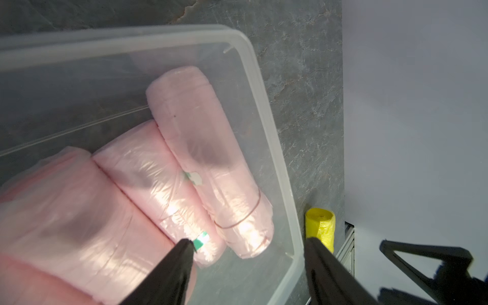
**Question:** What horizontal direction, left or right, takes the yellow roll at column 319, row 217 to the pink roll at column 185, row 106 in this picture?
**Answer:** left

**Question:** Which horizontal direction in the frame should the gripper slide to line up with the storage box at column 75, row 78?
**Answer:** left

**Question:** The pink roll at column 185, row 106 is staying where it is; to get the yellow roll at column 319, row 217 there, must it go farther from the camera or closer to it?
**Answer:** closer

